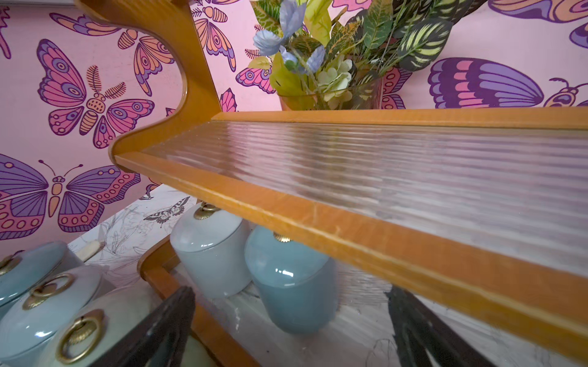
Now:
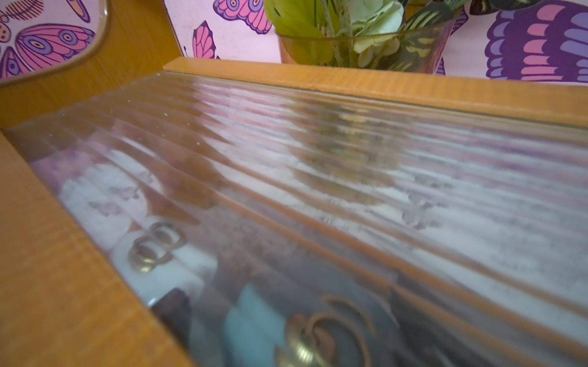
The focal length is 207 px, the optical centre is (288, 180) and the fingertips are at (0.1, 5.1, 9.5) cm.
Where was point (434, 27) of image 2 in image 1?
[371, 83]
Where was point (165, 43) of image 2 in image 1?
[213, 105]
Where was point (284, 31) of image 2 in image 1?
[282, 93]
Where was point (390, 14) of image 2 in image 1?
[342, 79]
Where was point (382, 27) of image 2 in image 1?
[339, 86]
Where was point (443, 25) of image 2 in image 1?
[374, 82]
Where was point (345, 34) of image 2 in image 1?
[317, 92]
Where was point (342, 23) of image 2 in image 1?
[315, 86]
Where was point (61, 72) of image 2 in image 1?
[162, 124]
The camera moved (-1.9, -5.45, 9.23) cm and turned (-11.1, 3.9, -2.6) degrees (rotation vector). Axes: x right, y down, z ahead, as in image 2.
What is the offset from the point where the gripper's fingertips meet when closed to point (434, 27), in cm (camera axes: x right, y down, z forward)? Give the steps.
Match in image 1: (371, 83)
Lens distortion: small
With the camera's turn undone = (371, 83) rotated by (11.1, -3.9, 2.6) degrees = (369, 36)
Parallax in x = 369 − 434 = -65 px
Pixels from centre = 369 − 288 = 81 px
Depth = (focal length × move right − pixels from centre × move ahead) ÷ parallax = (207 × (-1.9) − 81 × 9.23) ÷ (-65) = (-393.3 − 747.63) ÷ (-65) = -1140.93 ÷ (-65) = 17.6 cm
Right of the camera ≈ 12.5 cm
Down from the camera ≈ -12.2 cm
Offset = (right, down, depth) − fingertips = (12.5, -12.2, 17.6) − (0.1, 5.1, 9.5) = (12.4, -17.3, 8.1) cm
Between the fingers? no
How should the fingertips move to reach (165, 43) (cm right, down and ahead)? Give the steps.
Match in image 1: (213, 105)
Lens distortion: small
With the camera's turn undone = (213, 105) rotated by (11.1, -3.9, 2.6) degrees = (193, 48)
Parallax in x = 193 − 165 = 28 px
Pixels from centre = 193 − 288 = -95 px
Depth = (focal length × move right − pixels from centre × move ahead) ÷ parallax = (207 × (-1.9) − (-95) × 9.23) ÷ 28 = (-393.3 − (-876.85)) ÷ 28 = 483.55 ÷ 28 = 17.3 cm
Right of the camera ≈ -10.3 cm
Down from the camera ≈ -10.7 cm
Offset = (right, down, depth) − fingertips = (-10.3, -10.7, 17.3) − (0.1, 5.1, 9.5) = (-10.4, -15.8, 7.8) cm
Between the fingers? no
